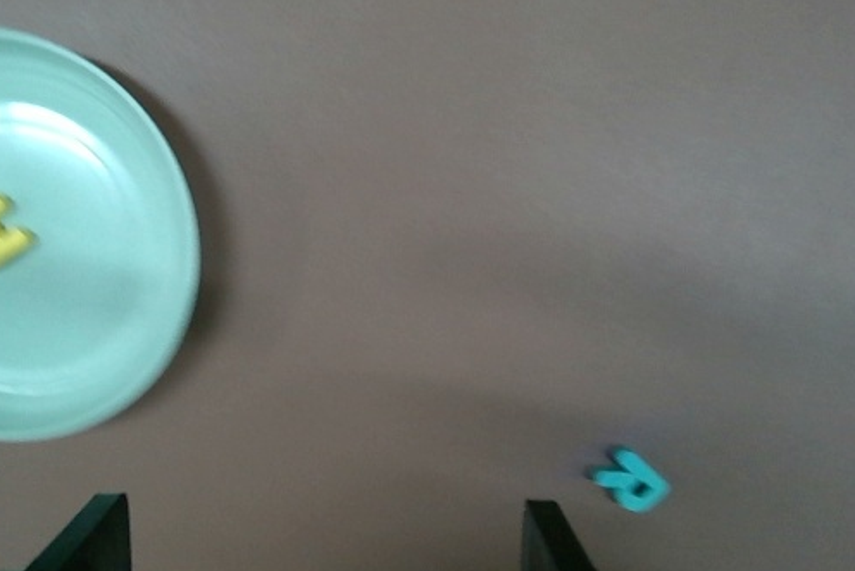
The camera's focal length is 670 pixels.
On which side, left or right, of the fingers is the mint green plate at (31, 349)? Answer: left
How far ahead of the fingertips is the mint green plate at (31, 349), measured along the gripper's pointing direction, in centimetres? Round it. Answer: 19
